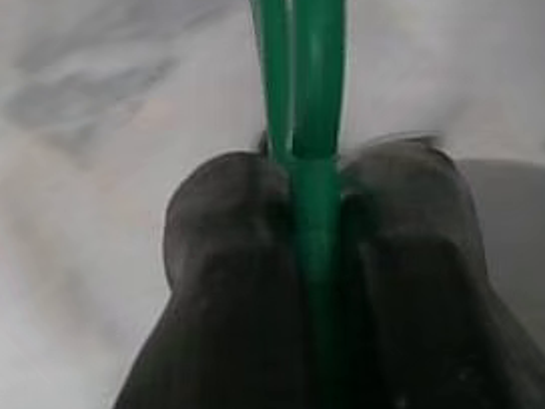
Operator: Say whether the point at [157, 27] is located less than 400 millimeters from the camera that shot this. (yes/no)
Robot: No.
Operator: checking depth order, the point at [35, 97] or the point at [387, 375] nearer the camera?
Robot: point at [387, 375]
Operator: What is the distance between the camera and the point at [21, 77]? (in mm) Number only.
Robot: 615
